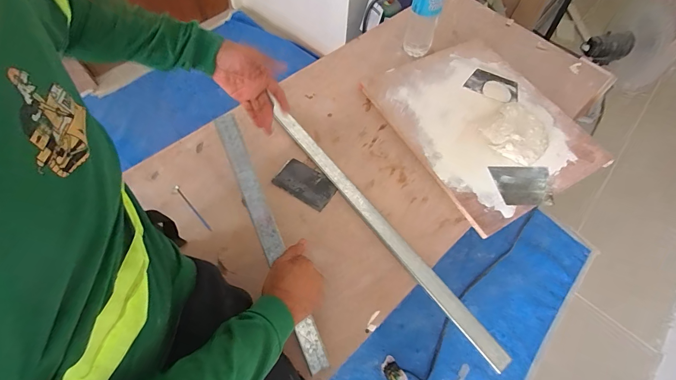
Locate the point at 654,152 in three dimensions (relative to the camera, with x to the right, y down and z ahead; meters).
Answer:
(1.621, -0.191, 1.669)

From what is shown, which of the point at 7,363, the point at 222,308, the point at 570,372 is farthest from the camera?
the point at 570,372

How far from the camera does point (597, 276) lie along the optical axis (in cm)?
149.3

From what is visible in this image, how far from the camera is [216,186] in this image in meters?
0.72

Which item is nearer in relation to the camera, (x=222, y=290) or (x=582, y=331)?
(x=222, y=290)

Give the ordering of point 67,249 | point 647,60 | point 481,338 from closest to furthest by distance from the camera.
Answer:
point 67,249
point 481,338
point 647,60

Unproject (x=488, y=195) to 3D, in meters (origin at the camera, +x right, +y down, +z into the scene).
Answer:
(0.326, 0.012, 0.708)

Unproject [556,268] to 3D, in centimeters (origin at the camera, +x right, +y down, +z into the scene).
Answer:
(89.1, 32.2, 133.1)

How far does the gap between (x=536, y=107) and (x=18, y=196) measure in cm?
97.3

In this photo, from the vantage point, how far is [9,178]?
8.19 inches

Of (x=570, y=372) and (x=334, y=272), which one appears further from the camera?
(x=570, y=372)

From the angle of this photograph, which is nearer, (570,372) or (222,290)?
(222,290)

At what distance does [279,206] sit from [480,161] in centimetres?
46.7

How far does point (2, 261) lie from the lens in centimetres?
20.8

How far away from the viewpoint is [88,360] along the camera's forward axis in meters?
0.29

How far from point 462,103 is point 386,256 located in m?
0.45

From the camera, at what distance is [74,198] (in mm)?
257

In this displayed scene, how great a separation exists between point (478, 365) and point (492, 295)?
0.27m

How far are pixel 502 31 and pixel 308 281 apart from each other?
37.72 inches

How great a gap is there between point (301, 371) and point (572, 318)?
119.5 centimetres

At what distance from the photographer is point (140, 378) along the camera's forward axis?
1.217 feet

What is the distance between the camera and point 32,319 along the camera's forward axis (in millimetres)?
230

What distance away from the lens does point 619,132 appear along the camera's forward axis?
1768 millimetres
